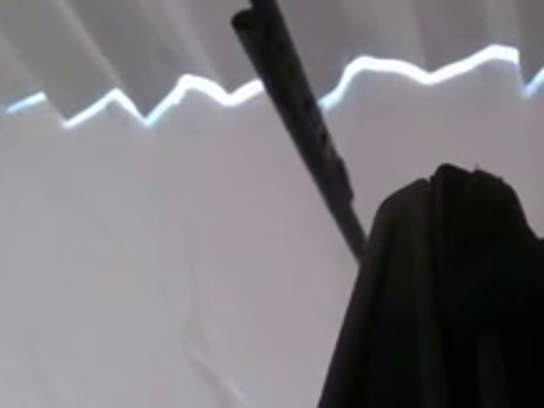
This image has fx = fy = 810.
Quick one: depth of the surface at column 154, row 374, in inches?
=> 51.2
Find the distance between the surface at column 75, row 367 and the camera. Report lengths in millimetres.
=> 1348
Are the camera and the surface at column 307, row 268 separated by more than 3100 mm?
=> no
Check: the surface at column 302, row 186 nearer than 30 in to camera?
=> no
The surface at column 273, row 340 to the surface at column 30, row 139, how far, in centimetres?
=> 69.7
